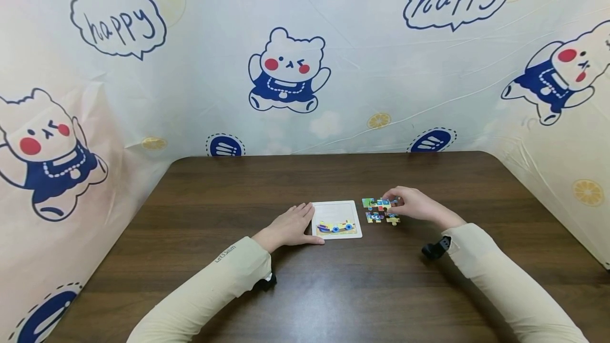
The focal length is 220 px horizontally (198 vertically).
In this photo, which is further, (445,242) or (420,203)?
(420,203)

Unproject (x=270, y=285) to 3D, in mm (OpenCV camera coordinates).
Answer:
(-81, 237, 417)

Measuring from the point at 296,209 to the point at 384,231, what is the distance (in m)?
0.209

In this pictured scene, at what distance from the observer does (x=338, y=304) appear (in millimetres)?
392

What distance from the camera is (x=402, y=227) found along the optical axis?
0.517m

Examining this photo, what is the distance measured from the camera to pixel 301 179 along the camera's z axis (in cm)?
63.8

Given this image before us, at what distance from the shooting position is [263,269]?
0.368 metres

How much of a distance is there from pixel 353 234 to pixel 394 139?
0.354 meters

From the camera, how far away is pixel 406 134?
2.162 ft

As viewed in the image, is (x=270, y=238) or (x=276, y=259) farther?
(x=276, y=259)

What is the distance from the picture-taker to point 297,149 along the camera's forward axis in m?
0.716

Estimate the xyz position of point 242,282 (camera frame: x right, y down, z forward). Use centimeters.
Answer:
(-10.9, 19.1, 34.4)

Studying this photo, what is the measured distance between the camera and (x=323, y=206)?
1.814 ft

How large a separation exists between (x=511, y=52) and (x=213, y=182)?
0.794 metres

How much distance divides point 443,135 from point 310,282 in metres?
0.585

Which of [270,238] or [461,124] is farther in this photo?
[461,124]

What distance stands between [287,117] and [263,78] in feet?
0.413

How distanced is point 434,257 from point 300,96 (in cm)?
48.6

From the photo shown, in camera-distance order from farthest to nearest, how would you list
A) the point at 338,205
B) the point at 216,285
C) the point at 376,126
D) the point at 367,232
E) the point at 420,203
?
the point at 376,126 → the point at 338,205 → the point at 367,232 → the point at 420,203 → the point at 216,285

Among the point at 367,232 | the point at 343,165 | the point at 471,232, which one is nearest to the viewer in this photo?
the point at 471,232

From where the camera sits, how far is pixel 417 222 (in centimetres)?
52.3

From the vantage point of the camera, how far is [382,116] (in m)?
0.603

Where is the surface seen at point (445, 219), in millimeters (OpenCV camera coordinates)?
(236, 96, 399)
